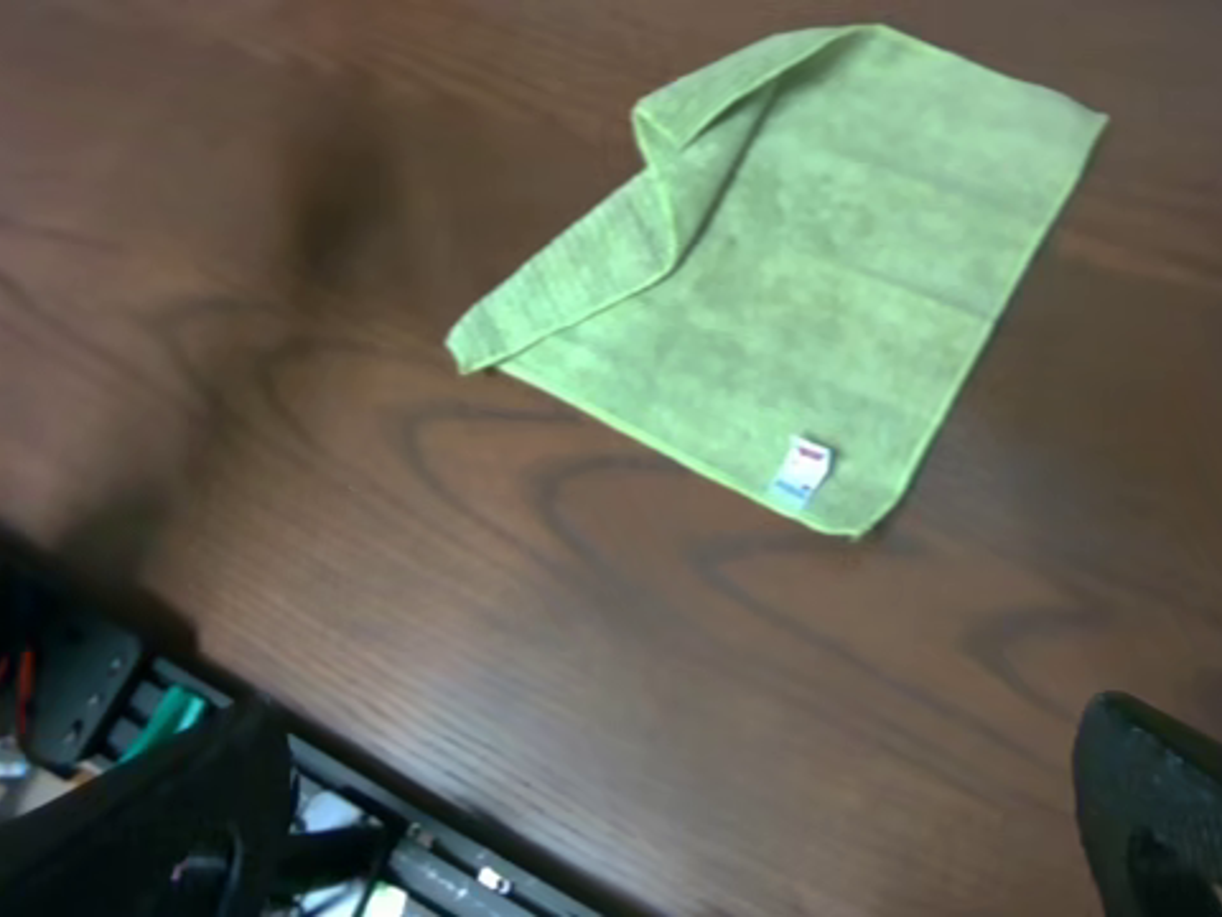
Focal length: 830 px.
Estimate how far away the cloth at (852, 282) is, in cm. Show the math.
Actual span ≈ 21.9 cm
Edges: (646, 168), (976, 351)
Span in the image = sqrt((976 - 646)^2 + (351 - 168)^2) = 377 px
Distance = focal length * actual span / span in the image = 830 * 21.9 / 377 = 48.2 cm
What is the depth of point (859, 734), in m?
0.375
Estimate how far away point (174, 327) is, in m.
0.536
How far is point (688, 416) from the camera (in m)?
0.444
